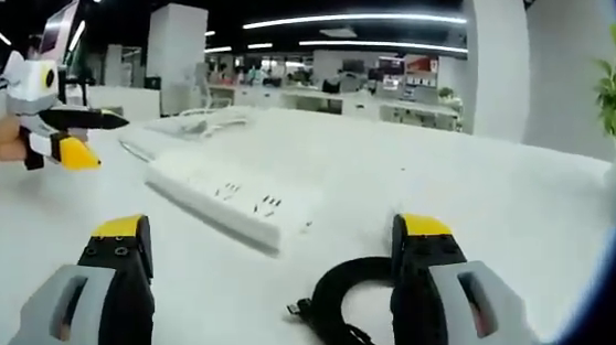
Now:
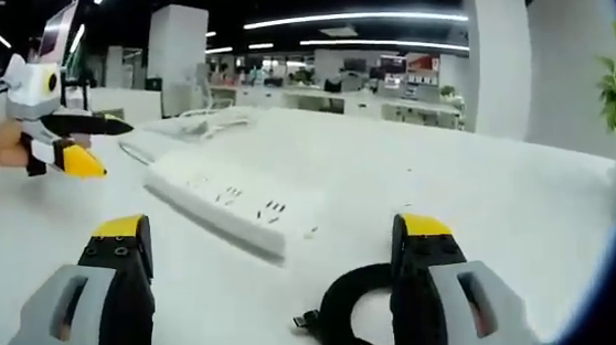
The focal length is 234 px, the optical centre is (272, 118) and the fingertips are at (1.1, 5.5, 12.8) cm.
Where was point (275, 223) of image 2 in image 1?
[271, 217]
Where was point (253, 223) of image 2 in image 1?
[250, 217]
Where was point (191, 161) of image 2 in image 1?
[190, 159]
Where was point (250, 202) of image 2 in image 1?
[247, 197]
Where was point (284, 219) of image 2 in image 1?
[279, 213]
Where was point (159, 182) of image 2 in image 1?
[159, 178]
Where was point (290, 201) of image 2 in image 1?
[286, 196]
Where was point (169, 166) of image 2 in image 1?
[169, 164]
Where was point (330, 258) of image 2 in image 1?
[325, 251]
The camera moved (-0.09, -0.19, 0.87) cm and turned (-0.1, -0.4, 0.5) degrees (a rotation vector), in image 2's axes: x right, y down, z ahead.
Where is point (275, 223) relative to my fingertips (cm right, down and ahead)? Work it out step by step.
In image 1: (271, 217)
Lens distortion: small
With the camera's turn undone = (271, 217) rotated by (0.1, 0.4, -0.5) degrees = (273, 217)
Disparity in y = 217 - 223 = -6 px, too small to triangulate
Depth by eye ≈ 17.0 cm
Right of the camera ≈ 0.3 cm
Down from the camera ≈ 8.3 cm
Offset = (right, down, depth) - fingertips = (0.3, 8.3, 17.0) - (1.1, 5.5, 12.8) = (-0.8, 2.8, 4.2) cm
Would the fingertips close on that exact spot? no
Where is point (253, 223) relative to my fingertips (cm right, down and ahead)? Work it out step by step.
In image 1: (250, 217)
Lens distortion: small
With the camera's turn undone = (250, 217) rotated by (0.1, 0.4, -0.5) degrees = (253, 217)
Disparity in y = 217 - 223 = -6 px, too small to triangulate
Depth by eye ≈ 17.1 cm
Right of the camera ≈ -1.5 cm
Down from the camera ≈ 8.3 cm
Offset = (right, down, depth) - fingertips = (-1.5, 8.3, 17.1) - (1.1, 5.5, 12.8) = (-2.6, 2.8, 4.3) cm
Would the fingertips close on that exact spot? no
